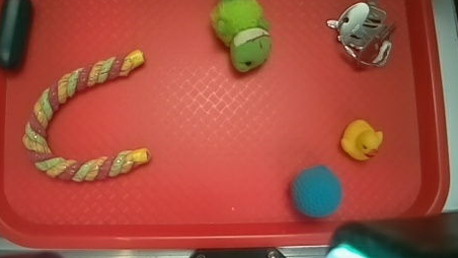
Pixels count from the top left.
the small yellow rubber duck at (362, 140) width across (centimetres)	3.2
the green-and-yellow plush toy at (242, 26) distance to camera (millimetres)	273
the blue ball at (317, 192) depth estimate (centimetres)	27.0
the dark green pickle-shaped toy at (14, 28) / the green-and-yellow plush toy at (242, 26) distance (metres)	0.198
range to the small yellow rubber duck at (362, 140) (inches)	11.0
